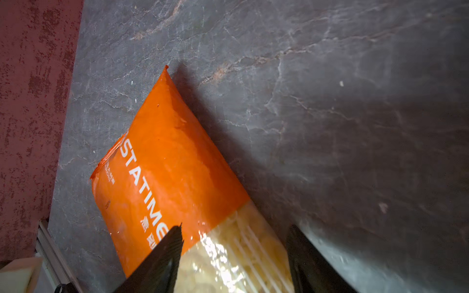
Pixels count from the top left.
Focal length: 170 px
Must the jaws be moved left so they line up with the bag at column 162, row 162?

Yes.

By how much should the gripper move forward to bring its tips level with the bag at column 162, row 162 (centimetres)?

5.4 cm.

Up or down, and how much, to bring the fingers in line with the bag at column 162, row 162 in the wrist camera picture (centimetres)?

1.2 cm up.

